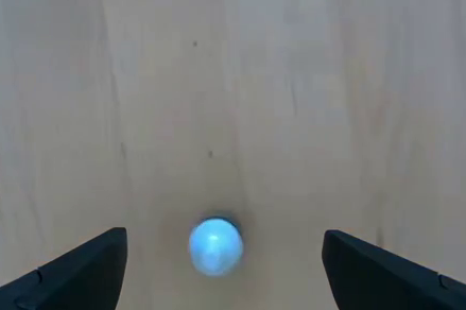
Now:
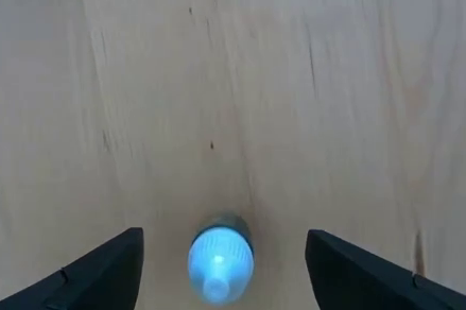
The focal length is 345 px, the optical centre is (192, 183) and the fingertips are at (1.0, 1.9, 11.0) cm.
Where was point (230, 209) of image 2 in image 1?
[224, 206]
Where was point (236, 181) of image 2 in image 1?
[230, 183]
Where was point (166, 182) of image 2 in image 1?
[170, 183]
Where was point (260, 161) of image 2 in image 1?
[250, 167]
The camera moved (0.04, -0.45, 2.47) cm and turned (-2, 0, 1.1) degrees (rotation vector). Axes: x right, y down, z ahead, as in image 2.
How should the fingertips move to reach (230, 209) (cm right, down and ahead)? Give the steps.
In image 1: (224, 206)
Lens distortion: small
Corrected for the turn = (224, 206) rotated by (2, 0, -1.1) degrees = (224, 193)
Shift in y = 193 - 209 = -16 px
Pixels from centre = 193 - 183 = 10 px
Depth = (focal length * move down - pixels from centre * move ahead) / shift = (345 * (-0.45) - 10 * 2.47) / (-16) = (-155.25 - 24.7) / (-16) = -179.95 / (-16) = 11.2 cm
Right of the camera = (x - centre x) * depth / focal length = (230 - 192) * 11.2 / 345 = 1.2 cm
Down from the camera = (y - centre y) * depth / focal length = (209 - 183) * 11.2 / 345 = 0.8 cm
Offset = (right, down, depth) - fingertips = (1.2, 0.8, 11.2) - (1.0, 1.9, 11.0) = (0.2, -1.1, 0.2) cm
Would closing now pinch that exact spot? maybe
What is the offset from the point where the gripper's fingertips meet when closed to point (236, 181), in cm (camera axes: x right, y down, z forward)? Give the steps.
In image 1: (230, 183)
Lens distortion: small
Corrected for the turn = (230, 183) rotated by (2, 0, -1.1) degrees = (230, 170)
Shift in y = 170 - 181 = -11 px
Pixels from centre = 170 - 183 = -13 px
Depth = (focal length * move down - pixels from centre * move ahead) / shift = (345 * (-0.45) - (-13) * 2.47) / (-11) = (-155.25 - (-32.11)) / (-11) = -123.14 / (-11) = 11.2 cm
Right of the camera = (x - centre x) * depth / focal length = (236 - 192) * 11.2 / 345 = 1.4 cm
Down from the camera = (y - centre y) * depth / focal length = (181 - 183) * 11.2 / 345 = -0.1 cm
Offset = (right, down, depth) - fingertips = (1.4, -0.1, 11.2) - (1.0, 1.9, 11.0) = (0.4, -2.0, 0.2) cm
Would closing now pinch that exact spot? maybe
